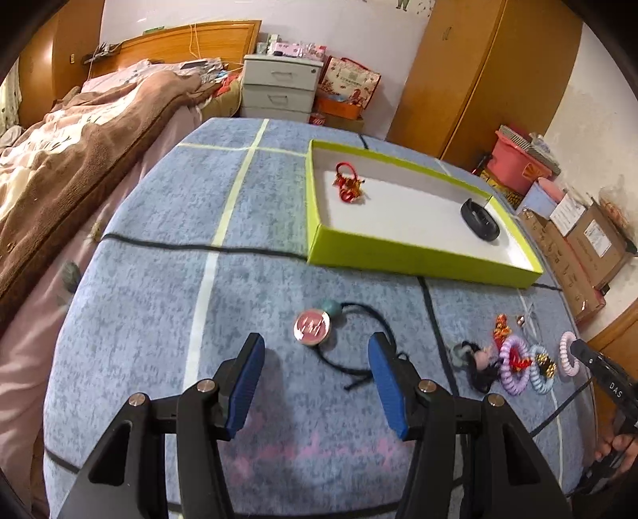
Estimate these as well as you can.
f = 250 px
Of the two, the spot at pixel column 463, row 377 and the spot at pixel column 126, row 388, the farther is the spot at pixel column 463, row 377.
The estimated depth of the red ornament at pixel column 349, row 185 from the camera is 22.4 cm.
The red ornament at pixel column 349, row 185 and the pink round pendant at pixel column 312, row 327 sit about 15.1 cm from each other.
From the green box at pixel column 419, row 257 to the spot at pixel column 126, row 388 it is 20.0 cm.
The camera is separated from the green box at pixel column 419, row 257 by 16.3 cm.
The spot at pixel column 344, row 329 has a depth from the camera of 14.3 cm.
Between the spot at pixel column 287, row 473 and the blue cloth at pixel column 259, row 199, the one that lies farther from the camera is the blue cloth at pixel column 259, row 199.
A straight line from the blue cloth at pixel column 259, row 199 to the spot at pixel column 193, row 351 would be 13.7 cm long.
